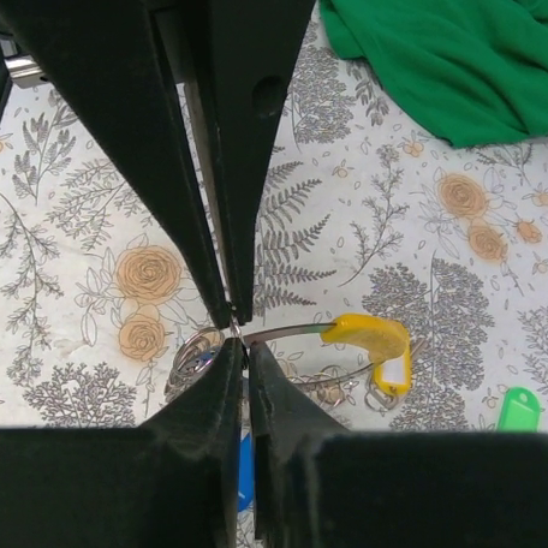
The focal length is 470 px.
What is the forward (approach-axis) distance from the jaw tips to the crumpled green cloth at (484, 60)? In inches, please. 11.3 inches
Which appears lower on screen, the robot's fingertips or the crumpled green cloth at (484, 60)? the robot's fingertips
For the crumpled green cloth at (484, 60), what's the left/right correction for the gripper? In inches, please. 7.2 inches right
